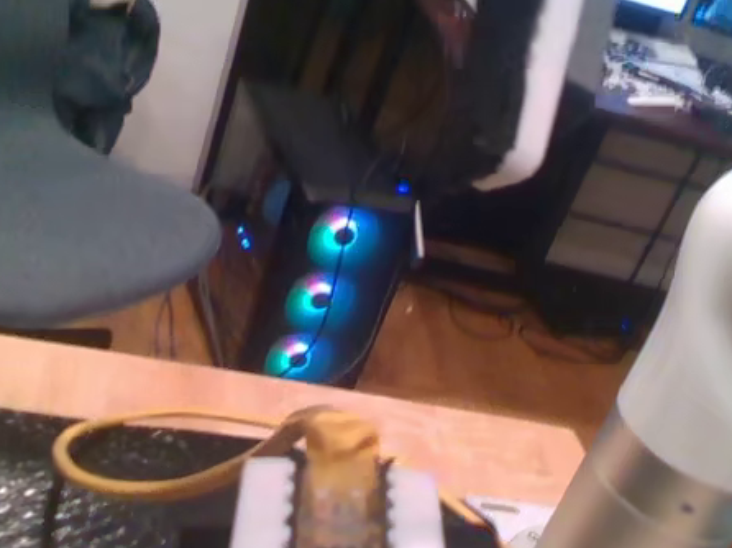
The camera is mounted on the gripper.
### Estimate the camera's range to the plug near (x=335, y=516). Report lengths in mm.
122 millimetres

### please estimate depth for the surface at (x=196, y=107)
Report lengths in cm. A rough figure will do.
199 centimetres

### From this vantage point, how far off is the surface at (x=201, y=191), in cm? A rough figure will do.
212 centimetres

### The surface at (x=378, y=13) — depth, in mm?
2116 millimetres

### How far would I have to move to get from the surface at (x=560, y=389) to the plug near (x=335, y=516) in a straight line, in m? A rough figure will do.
2.04 metres

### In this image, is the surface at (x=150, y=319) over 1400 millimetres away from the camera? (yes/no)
Yes

